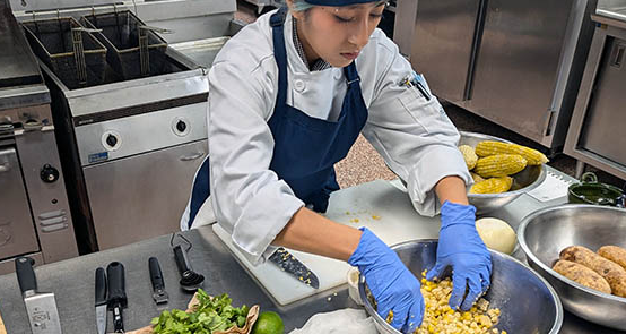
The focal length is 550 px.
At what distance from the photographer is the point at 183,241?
4.35 ft

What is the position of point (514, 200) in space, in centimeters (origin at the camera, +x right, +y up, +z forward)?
(56, -9, 153)

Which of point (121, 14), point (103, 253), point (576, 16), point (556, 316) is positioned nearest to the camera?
point (556, 316)

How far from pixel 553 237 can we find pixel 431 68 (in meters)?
2.99

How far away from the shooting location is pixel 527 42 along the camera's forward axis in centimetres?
336

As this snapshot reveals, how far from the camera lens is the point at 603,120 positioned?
319 cm

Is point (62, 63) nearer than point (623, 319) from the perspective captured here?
No

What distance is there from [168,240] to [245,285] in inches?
10.3

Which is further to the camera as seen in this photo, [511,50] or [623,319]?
[511,50]

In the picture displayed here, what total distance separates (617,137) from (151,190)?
2.57 m

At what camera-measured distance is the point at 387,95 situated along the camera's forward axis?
1415 millimetres

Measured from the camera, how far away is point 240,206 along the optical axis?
1.08 meters

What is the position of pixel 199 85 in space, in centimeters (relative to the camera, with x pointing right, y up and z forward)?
(-47, 34, 224)

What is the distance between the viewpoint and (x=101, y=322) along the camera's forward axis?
1.06 metres

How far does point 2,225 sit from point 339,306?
1600 millimetres

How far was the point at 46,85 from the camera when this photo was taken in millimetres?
2126

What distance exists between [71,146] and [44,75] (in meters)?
0.35

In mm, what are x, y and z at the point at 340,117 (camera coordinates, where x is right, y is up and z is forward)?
(68, 122, 1340)

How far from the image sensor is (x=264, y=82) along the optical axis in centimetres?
120

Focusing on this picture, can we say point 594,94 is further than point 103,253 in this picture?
Yes

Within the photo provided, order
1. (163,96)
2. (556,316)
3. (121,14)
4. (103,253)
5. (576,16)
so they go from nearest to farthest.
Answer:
(556,316) → (103,253) → (163,96) → (121,14) → (576,16)

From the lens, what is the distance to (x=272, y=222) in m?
1.05

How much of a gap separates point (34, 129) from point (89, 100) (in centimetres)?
23
